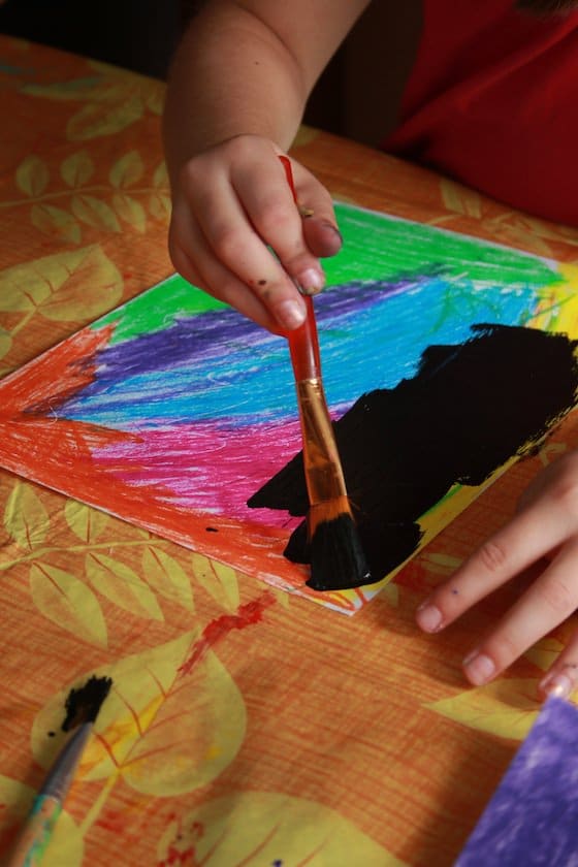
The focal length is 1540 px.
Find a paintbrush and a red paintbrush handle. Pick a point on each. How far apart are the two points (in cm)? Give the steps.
Paintbrush: at (323, 466), depth ~ 52.6 cm
Red paintbrush handle: at (308, 330), depth ~ 53.1 cm
Offset in the image plane ~ 4.7 cm
Depth offset = 53.1 - 52.6 = 0.5 cm
Straight-line distance = sqrt(offset in the image plane**2 + depth offset**2) = sqrt(4.7**2 + 0.5**2) = 4.7 cm
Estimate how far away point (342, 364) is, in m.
0.606
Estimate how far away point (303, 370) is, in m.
0.531
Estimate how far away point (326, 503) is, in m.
0.522
